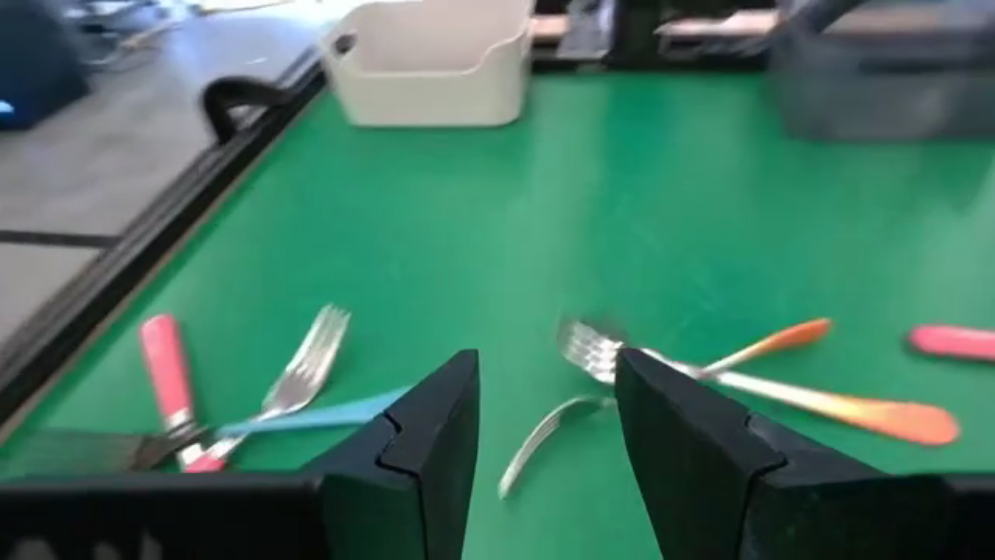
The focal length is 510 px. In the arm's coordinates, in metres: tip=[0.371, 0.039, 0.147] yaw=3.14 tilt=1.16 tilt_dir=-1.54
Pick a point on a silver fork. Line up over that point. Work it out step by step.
Silver fork: pixel (534, 442)
Where the gripper would land: below the image
Gap right in the image ≈ -0.005 m
Gap up in the image ≈ 0.064 m
Image right, in the arm's axes = (cos(yaw), sin(yaw)) = (cos(3.14), sin(3.14)) = (-1.000, 0.002)
Image up, in the arm's axes = (-sin(yaw), cos(yaw)) = (-0.002, -1.000)
Move = gap right × image right + gap up × image up = -0.005 × (-1.000, 0.002) + 0.064 × (-0.002, -1.000) = (0.005, -0.064) m
Target = tip + move = (0.371, 0.039) + (0.005, -0.064) = (0.376, -0.025) m
Length of the move = √(0.005² + (-0.064)²) = 0.064 m
Lined up before moving (within 0.02 m)? 0.064 ≥ 0.02, so no
